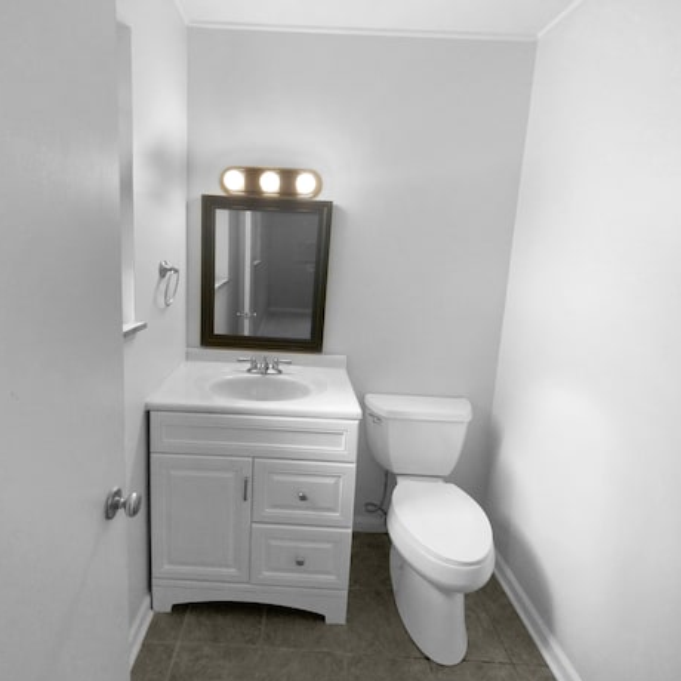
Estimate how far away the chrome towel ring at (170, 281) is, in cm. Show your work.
Opposite edges: (167, 261), (167, 307)
Physical span ≈ 18.2 cm
Span in pixels = 307 − 261 = 46 px
Focal length ≈ 510 px
Distance from the camera = focal length × physical span / span in pixels = 510 × 18.2 / 46 = 201.8 cm
